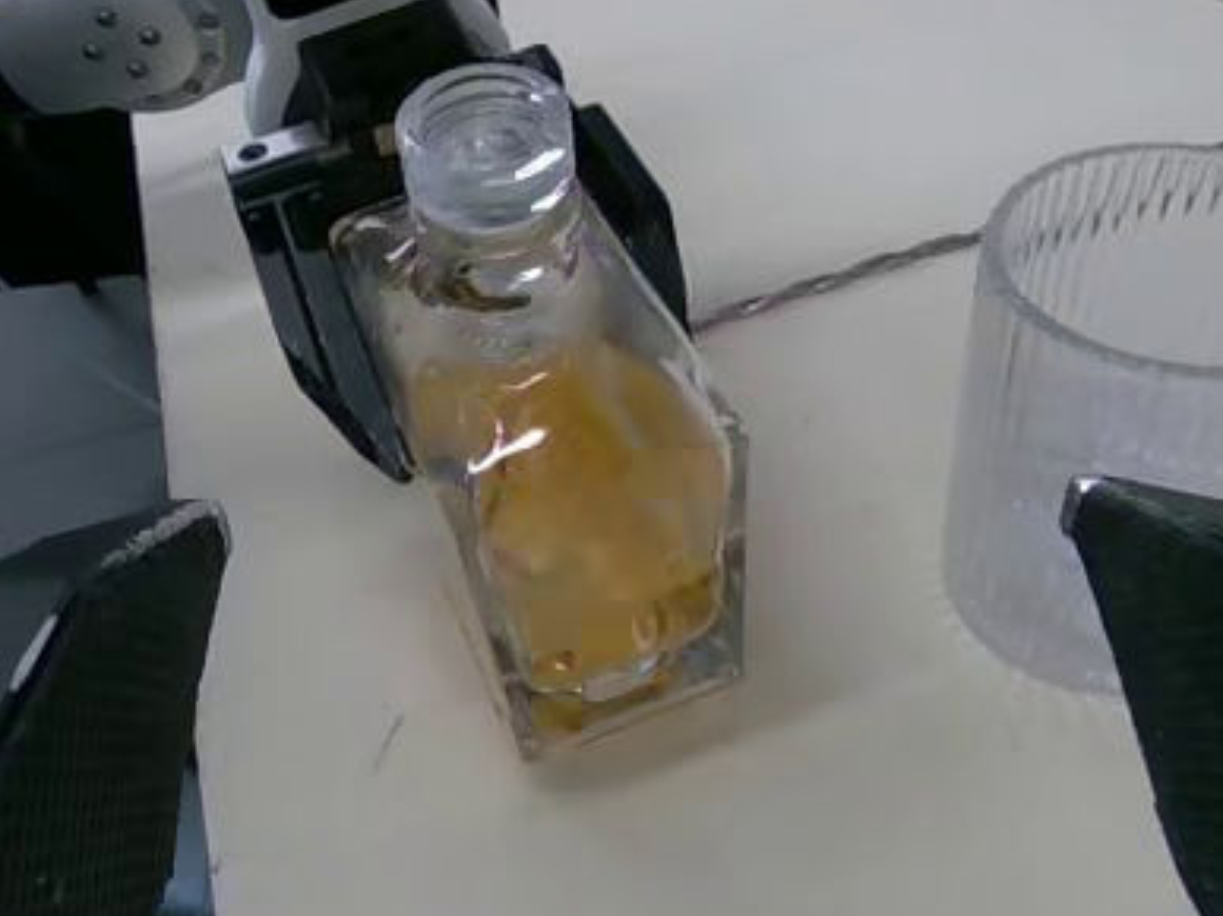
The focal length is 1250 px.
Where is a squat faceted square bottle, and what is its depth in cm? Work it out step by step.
Pixel: (576, 440)
Opposite edges: (408, 446), (690, 344)
Size in pixels = sqrt((690 - 408)^2 + (446 - 344)^2) = 300 px
Actual size ≈ 5.4 cm
Distance = focal length * actual size / size in pixels = 1250 * 5.4 / 300 = 22.5 cm
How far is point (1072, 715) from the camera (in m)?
0.261
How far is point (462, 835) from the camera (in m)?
0.258
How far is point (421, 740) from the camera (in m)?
0.274
